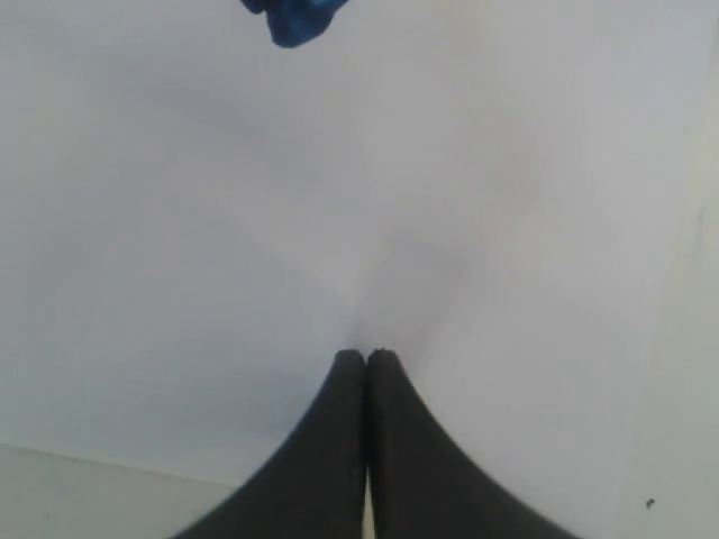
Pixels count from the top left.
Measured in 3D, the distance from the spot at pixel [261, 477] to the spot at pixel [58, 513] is two inches.
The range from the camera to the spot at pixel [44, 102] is four inches.
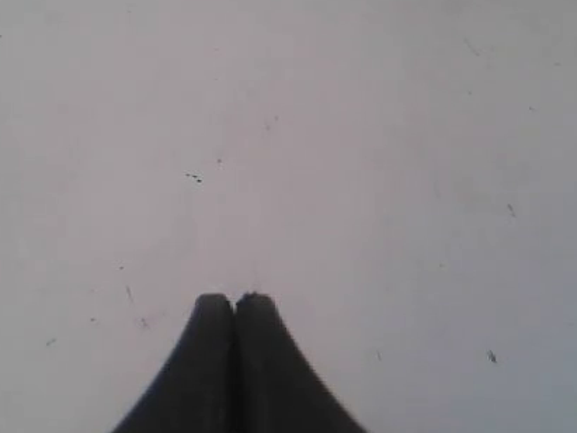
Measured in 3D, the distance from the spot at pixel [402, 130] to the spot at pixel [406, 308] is four inches.
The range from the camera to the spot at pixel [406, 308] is twelve inches.
